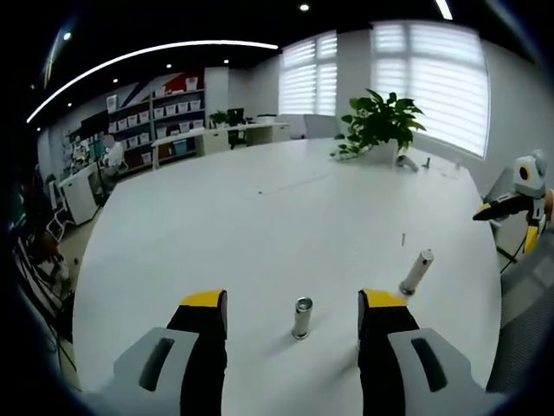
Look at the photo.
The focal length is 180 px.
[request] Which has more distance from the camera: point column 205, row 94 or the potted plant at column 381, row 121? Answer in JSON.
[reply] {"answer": "point column 205, row 94"}
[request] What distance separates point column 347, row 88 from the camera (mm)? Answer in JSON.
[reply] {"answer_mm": 2271}
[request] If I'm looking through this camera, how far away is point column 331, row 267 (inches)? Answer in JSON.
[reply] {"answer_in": 9.6}
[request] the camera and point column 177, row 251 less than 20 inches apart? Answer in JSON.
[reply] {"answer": true}
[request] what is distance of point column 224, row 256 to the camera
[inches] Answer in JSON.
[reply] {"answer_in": 10.1}
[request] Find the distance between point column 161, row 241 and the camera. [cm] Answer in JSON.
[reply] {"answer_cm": 27.4}
